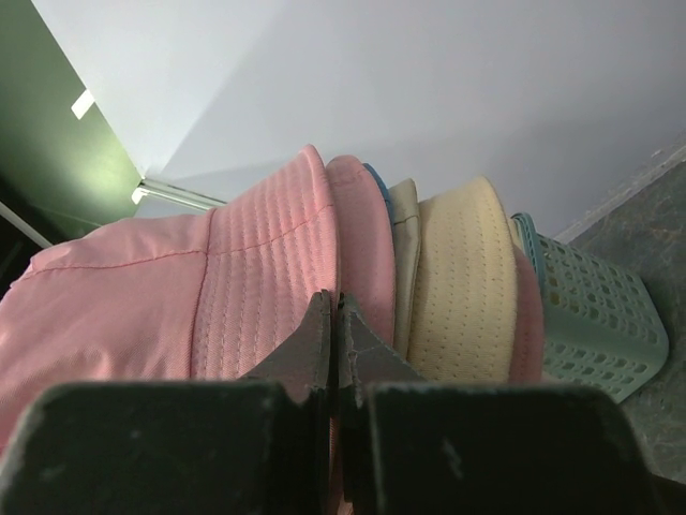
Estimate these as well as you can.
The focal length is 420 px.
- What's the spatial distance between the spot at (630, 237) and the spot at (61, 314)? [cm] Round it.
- 65 cm
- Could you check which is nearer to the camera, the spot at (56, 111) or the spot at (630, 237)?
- the spot at (630, 237)
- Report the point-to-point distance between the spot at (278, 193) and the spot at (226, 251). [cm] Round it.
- 4 cm
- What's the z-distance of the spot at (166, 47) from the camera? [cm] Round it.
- 62 cm
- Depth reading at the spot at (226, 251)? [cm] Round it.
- 19 cm
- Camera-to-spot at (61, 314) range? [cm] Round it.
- 19 cm
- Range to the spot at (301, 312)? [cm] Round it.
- 15 cm
